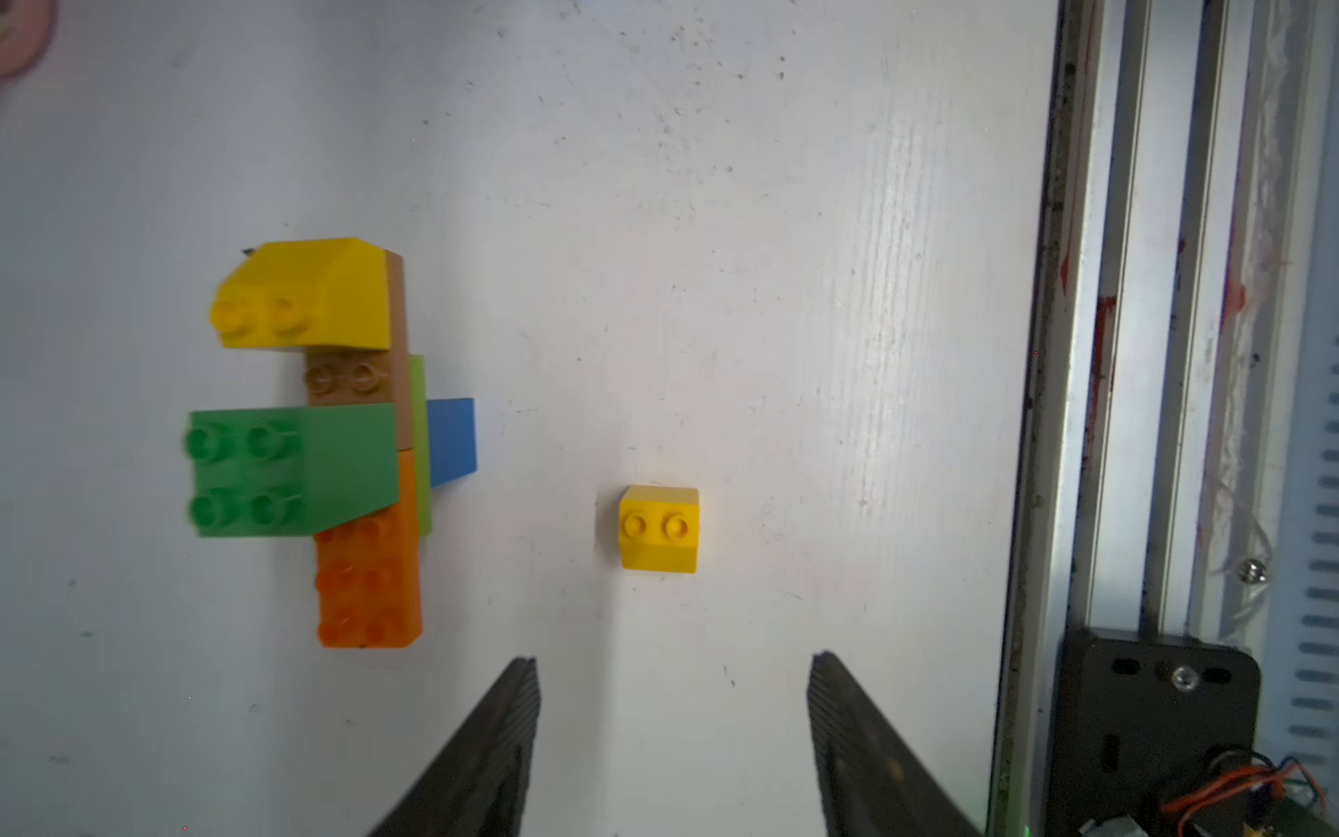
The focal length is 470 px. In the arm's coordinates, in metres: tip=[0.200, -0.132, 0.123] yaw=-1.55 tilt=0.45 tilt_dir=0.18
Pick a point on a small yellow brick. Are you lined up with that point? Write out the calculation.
Small yellow brick: at (659, 531)
Where the gripper would land: (684, 543)
Error right in the picture ≈ -0.010 m
Error up in the picture ≈ 0.004 m
Picture right, in the arm's axes = (cos(yaw), sin(yaw)) = (cos(-1.55), sin(-1.55)) = (0.021, -1.000)
Picture up, in the arm's axes = (-sin(yaw), cos(yaw)) = (1.000, 0.021)
Move = error right × picture right + error up × picture up = -0.010 × (0.021, -1.000) + 0.004 × (1.000, 0.021) = (0.004, 0.010) m
Goal = tip + move = (0.200, -0.132) + (0.004, 0.010) = (0.204, -0.122) m
Distance to move = √(0.004² + 0.010²) = 0.011 m
Lined up (within 0.02 m)? 0.011 < 0.02, so yes
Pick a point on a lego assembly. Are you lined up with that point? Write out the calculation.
Lego assembly: at (325, 434)
Where the gripper would land: (684, 543)
Error right in the picture ≈ -0.096 m
Error up in the picture ≈ 0.044 m
Picture right, in the arm's axes = (cos(yaw), sin(yaw)) = (cos(-1.55), sin(-1.55)) = (0.021, -1.000)
Picture up, in the arm's axes = (-sin(yaw), cos(yaw)) = (1.000, 0.021)
Move = error right × picture right + error up × picture up = -0.096 × (0.021, -1.000) + 0.044 × (1.000, 0.021) = (0.042, 0.097) m
Goal = tip + move = (0.200, -0.132) + (0.042, 0.097) = (0.242, -0.035) m
Distance to move = √(0.042² + 0.097²) = 0.106 m
Lined up (within 0.02 m)? 0.106 ≥ 0.02, so no
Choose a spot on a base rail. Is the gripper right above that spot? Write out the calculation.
Base rail: at (1128, 362)
Where the gripper would land: (684, 543)
Error right in the picture ≈ 0.185 m
Error up in the picture ≈ 0.066 m
Picture right, in the arm's axes = (cos(yaw), sin(yaw)) = (cos(-1.55), sin(-1.55)) = (0.021, -1.000)
Picture up, in the arm's axes = (-sin(yaw), cos(yaw)) = (1.000, 0.021)
Move = error right × picture right + error up × picture up = 0.185 × (0.021, -1.000) + 0.066 × (1.000, 0.021) = (0.070, -0.184) m
Goal = tip + move = (0.200, -0.132) + (0.070, -0.184) = (0.270, -0.316) m
Distance to move = √(0.070² + (-0.184)²) = 0.197 m
Lined up (within 0.02 m)? 0.197 ≥ 0.02, so no
